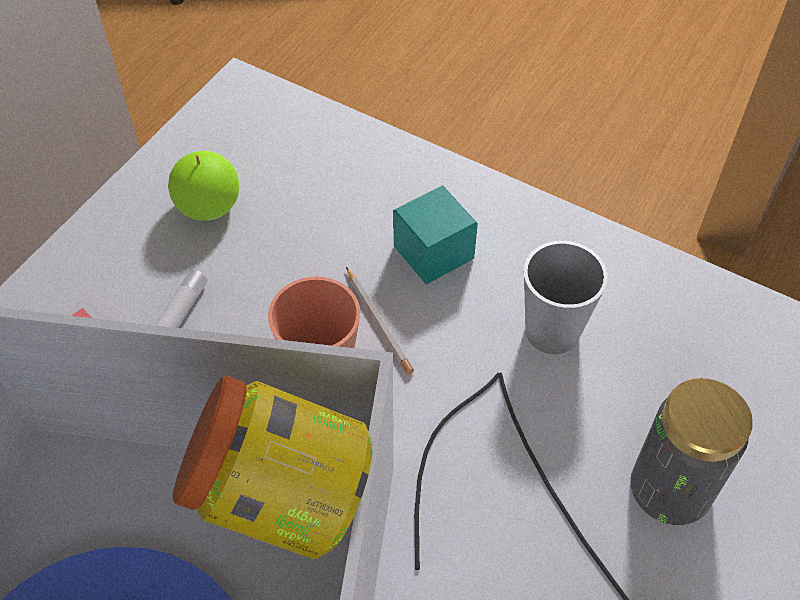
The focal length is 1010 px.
(1) How far apart are the pencil @ 381,324 and the cup @ 561,284 in real space, point to point?
Solution: 0.156 m
(2) The pencil @ 381,324 — depth?
Solution: 0.867 m
(3) how far away is the jar @ 275,467 from the camera in this shot
Solution: 0.566 m
